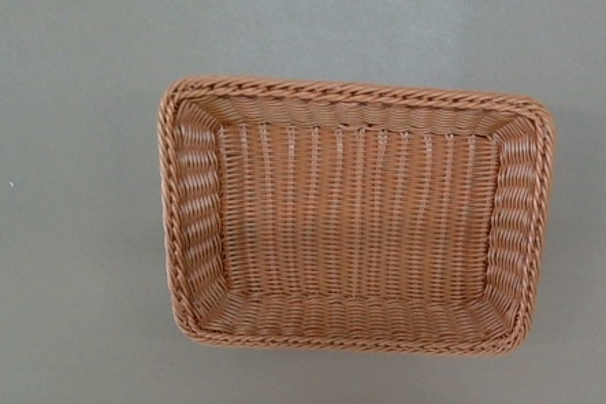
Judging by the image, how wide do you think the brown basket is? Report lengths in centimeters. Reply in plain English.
The brown basket measures 23.7 cm across.

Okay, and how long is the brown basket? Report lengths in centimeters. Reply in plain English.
Measured along its longest side, the brown basket is about 34.0 cm.

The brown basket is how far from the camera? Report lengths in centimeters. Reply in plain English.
From where the picture was taken, the brown basket is about 53.4 cm away.

